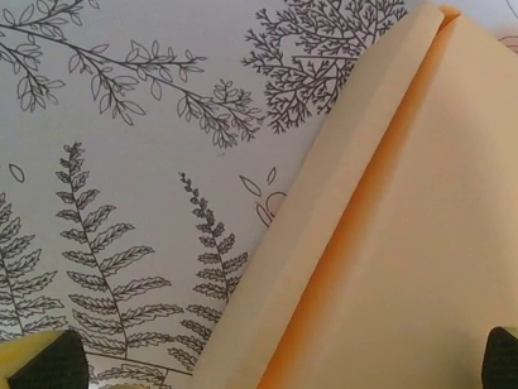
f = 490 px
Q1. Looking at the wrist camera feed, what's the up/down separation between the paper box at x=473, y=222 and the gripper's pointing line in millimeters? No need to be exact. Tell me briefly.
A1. A correction of 17 millimetres up.

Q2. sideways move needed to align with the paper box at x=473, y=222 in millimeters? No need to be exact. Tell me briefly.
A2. Approximately 40 millimetres right.

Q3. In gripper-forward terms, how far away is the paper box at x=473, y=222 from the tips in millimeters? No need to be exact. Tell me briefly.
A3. About 19 millimetres.

